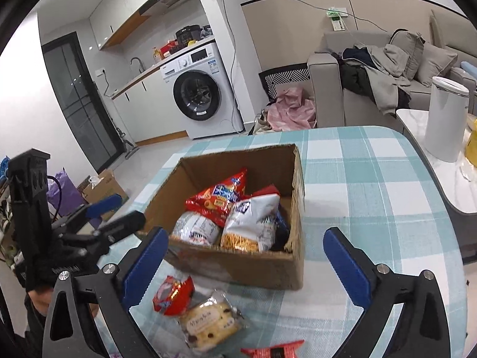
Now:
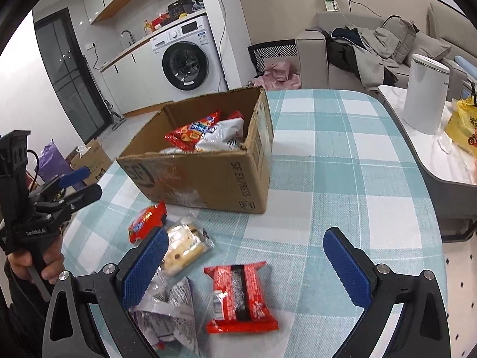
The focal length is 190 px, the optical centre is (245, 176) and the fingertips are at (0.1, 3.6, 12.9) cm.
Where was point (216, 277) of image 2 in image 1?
out of view
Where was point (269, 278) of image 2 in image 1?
[305, 353]
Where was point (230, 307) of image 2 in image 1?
out of view
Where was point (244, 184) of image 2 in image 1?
[283, 271]
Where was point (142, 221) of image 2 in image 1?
[169, 300]
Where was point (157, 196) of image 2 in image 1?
[182, 266]
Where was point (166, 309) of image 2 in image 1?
out of view
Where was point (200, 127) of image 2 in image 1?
[225, 192]
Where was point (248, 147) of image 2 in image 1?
[293, 248]
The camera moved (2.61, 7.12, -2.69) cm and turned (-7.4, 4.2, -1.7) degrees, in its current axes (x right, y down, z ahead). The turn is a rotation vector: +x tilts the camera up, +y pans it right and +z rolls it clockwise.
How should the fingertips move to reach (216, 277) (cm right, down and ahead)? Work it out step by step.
Match in image 1: out of view, so can't triangulate
Depth ≈ 17.9 cm
Right of the camera ≈ -3.0 cm
Down from the camera ≈ 10.6 cm
Offset = (right, down, depth) − fingertips = (-3.0, 10.6, 17.9) − (0.1, 3.6, 12.9) = (-3.1, 7.0, 5.0) cm
Would closing now pinch that exact spot? no
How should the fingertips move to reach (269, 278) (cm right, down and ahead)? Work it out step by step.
Match in image 1: (305, 353)
Lens distortion: too large to triangulate
Depth ≈ 19.7 cm
Right of the camera ≈ 2.7 cm
Down from the camera ≈ 11.8 cm
Offset = (right, down, depth) − fingertips = (2.7, 11.8, 19.7) − (0.1, 3.6, 12.9) = (2.6, 8.2, 6.8) cm
Would closing now pinch that exact spot? no
